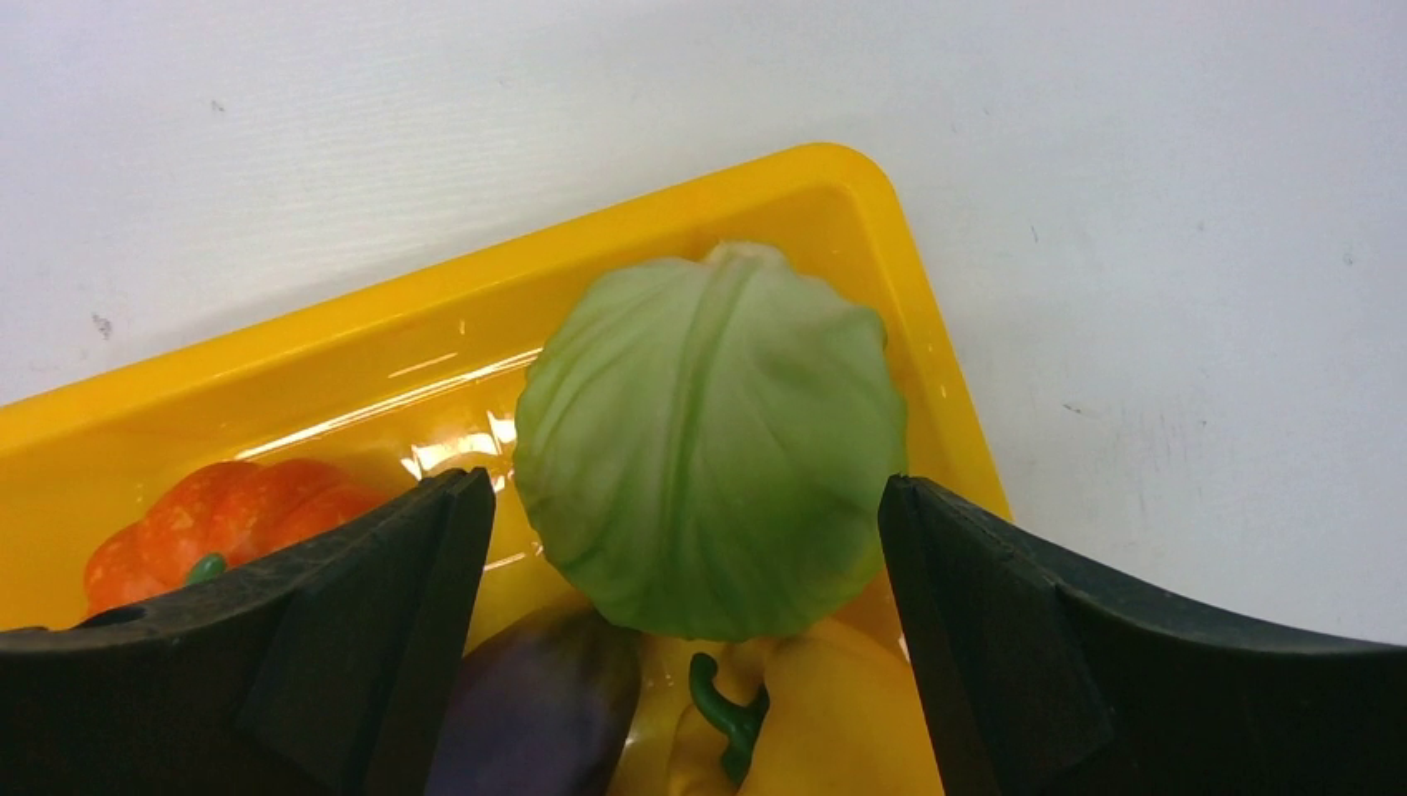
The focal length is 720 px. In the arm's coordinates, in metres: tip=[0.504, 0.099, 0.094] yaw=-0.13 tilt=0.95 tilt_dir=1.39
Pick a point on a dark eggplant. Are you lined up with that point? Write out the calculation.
Dark eggplant: pixel (545, 697)
Where the gripper would land if it went straight down: (683, 485)
Gap right in the picture ~ -0.032 m
Gap up in the picture ~ -0.055 m
Picture right, in the arm's axes = (cos(yaw), sin(yaw)) = (cos(-0.13), sin(-0.13)) = (0.992, -0.130)
Picture up, in the arm's axes = (-sin(yaw), cos(yaw)) = (0.130, 0.992)
Move = gap right * picture right + gap up * picture up = -0.032 * (0.992, -0.130) + (-0.055) * (0.130, 0.992) = (-0.039, -0.050) m
New position = tip + move = (0.504, 0.099) + (-0.039, -0.050) = (0.465, 0.049) m
Distance to move = sqrt((-0.039)**2 + (-0.050)**2) = 0.063 m
Lined up (within 0.02 m)? 0.063 >= 0.02, so no
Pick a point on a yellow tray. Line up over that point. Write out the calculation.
Yellow tray: pixel (369, 382)
Where the gripper would land if it went straight down: (683, 485)
Gap right in the picture ~ -0.087 m
Gap up in the picture ~ 0.027 m
Picture right, in the arm's axes = (cos(yaw), sin(yaw)) = (cos(-0.13), sin(-0.13)) = (0.992, -0.130)
Picture up, in the arm's axes = (-sin(yaw), cos(yaw)) = (0.130, 0.992)
Move = gap right * picture right + gap up * picture up = -0.087 * (0.992, -0.130) + 0.027 * (0.130, 0.992) = (-0.083, 0.038) m
New position = tip + move = (0.504, 0.099) + (-0.083, 0.038) = (0.421, 0.137) m
Distance to move = sqrt((-0.083)**2 + 0.038**2) = 0.091 m
Already lined up (within 0.02 m)? 0.091 >= 0.02, so no
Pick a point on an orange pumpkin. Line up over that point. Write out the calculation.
Orange pumpkin: pixel (241, 509)
Where the gripper would land if it went straight down: (683, 485)
Gap right in the picture ~ -0.105 m
Gap up in the picture ~ -0.007 m
Picture right, in the arm's axes = (cos(yaw), sin(yaw)) = (cos(-0.13), sin(-0.13)) = (0.992, -0.130)
Picture up, in the arm's axes = (-sin(yaw), cos(yaw)) = (0.130, 0.992)
Move = gap right * picture right + gap up * picture up = -0.105 * (0.992, -0.130) + (-0.007) * (0.130, 0.992) = (-0.105, 0.007) m
New position = tip + move = (0.504, 0.099) + (-0.105, 0.007) = (0.399, 0.106) m
Distance to move = sqrt((-0.105)**2 + 0.007**2) = 0.105 m
Already lined up (within 0.02 m)? 0.105 >= 0.02, so no
